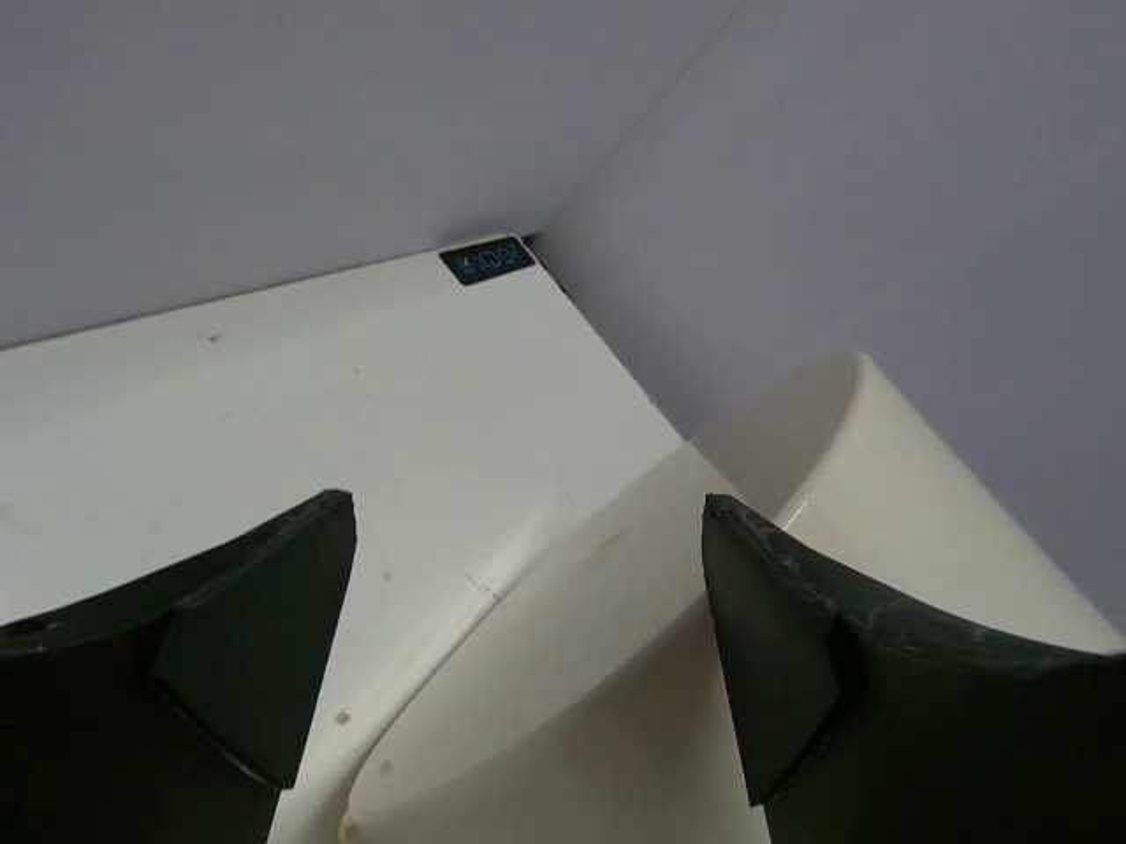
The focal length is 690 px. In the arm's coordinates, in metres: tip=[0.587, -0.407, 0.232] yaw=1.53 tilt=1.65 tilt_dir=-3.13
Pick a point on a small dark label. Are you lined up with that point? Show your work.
Small dark label: at (479, 262)
Where the gripper would land, going straight down: (224, 766)
Error right in the picture ≈ 0.066 m
Error up in the picture ≈ 0.396 m
Picture right, in the arm's axes = (cos(yaw), sin(yaw)) = (cos(1.53), sin(1.53)) = (0.041, 0.999)
Picture up, in the arm's axes = (-sin(yaw), cos(yaw)) = (-0.999, 0.041)
Move = error right × picture right + error up × picture up = 0.066 × (0.041, 0.999) + 0.396 × (-0.999, 0.041) = (-0.393, 0.082) m
Goal = tip + move = (0.587, -0.407) + (-0.393, 0.082) = (0.194, -0.325) m
Distance to move = √((-0.393)² + 0.082²) = 0.401 m
Lined up (within 0.02 m)? 0.401 ≥ 0.02, so no
